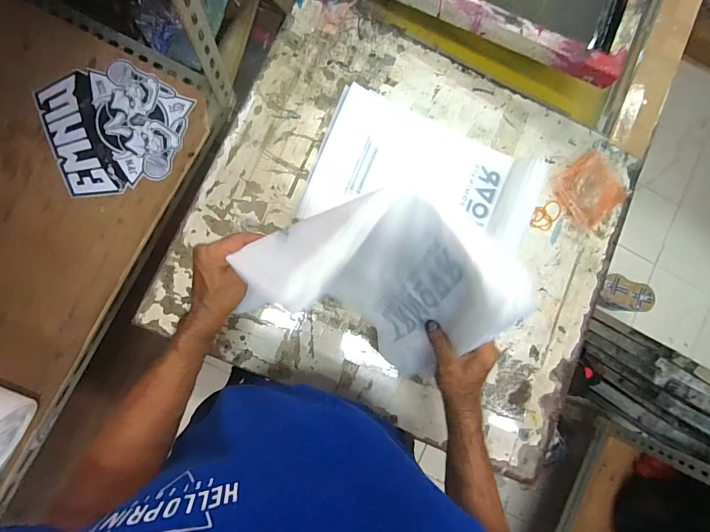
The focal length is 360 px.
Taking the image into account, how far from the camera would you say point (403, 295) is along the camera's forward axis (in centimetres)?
48.5

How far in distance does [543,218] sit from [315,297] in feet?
1.607

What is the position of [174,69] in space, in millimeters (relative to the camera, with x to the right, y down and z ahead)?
(-289, -315, 569)

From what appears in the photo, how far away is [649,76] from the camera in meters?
0.700

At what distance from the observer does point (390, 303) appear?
0.516m

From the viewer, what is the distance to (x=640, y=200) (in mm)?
1556

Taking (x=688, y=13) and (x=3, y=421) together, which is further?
(x=688, y=13)

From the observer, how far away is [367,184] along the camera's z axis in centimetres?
60.7

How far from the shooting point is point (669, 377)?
0.986m

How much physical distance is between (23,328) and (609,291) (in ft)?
5.442

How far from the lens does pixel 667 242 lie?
1485 mm

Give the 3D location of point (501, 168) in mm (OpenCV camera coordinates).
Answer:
(262, -174, 636)

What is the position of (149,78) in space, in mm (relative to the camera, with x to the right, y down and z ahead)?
(-314, -287, 545)

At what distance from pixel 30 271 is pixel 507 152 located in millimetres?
785

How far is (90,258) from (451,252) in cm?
50.1

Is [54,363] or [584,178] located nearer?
[54,363]

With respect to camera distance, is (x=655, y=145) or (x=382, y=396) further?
(x=655, y=145)

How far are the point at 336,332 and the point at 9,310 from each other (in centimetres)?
46.6

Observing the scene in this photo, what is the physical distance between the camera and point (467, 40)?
68.8 cm

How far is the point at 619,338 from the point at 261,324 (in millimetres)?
1199

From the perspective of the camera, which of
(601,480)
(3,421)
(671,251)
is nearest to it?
(3,421)

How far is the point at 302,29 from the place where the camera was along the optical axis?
0.620m

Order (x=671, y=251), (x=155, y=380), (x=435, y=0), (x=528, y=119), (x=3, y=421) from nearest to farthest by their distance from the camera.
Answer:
(x=155, y=380) < (x=3, y=421) < (x=435, y=0) < (x=528, y=119) < (x=671, y=251)
